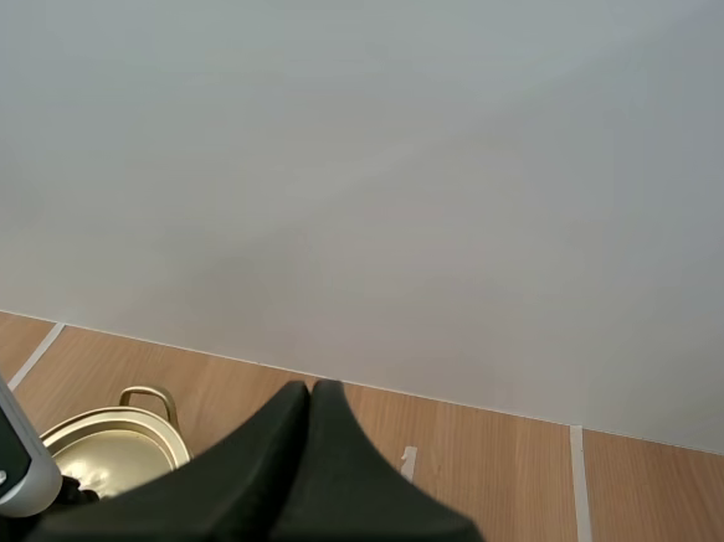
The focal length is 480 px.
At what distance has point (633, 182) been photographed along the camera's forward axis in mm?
290

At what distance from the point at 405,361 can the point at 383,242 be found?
0.529 feet

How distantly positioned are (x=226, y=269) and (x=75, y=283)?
0.207 m

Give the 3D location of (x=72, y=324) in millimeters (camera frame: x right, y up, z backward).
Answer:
(-360, -67, -598)

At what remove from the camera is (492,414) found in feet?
1.670

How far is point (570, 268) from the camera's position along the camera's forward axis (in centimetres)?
34.9

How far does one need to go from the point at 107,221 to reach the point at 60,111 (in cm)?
10.9

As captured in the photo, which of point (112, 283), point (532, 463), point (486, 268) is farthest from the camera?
point (112, 283)

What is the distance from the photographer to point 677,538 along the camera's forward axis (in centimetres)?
42.0

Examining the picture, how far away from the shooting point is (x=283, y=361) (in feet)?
1.778

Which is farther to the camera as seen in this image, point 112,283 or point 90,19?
point 112,283

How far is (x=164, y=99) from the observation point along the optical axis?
326mm

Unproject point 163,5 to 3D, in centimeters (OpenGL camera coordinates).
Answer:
(-11.6, 15.5, -27.9)

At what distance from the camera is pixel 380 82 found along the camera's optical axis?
0.927ft

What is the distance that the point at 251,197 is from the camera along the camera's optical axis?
1.224 ft

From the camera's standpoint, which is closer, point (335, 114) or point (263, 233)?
point (335, 114)

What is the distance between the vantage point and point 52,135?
1.228 feet

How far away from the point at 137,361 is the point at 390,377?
298 mm

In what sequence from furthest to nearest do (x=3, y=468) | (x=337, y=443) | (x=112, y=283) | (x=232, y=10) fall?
(x=112, y=283) → (x=232, y=10) → (x=3, y=468) → (x=337, y=443)

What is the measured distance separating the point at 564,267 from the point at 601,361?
0.396 feet

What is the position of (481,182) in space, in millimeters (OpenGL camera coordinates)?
(78, 58, -316)

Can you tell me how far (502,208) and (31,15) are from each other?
0.327 metres

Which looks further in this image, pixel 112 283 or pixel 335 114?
pixel 112 283
